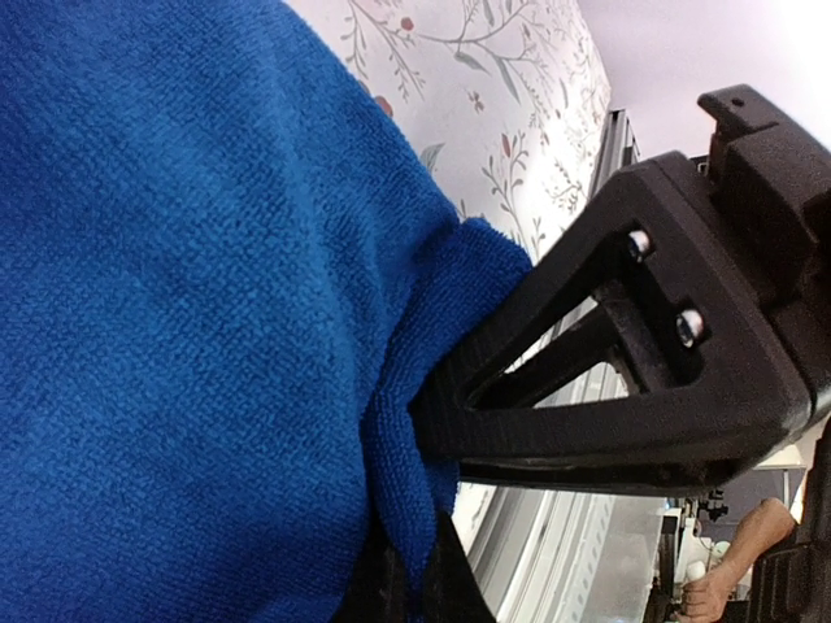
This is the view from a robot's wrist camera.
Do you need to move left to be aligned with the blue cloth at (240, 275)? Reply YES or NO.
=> YES
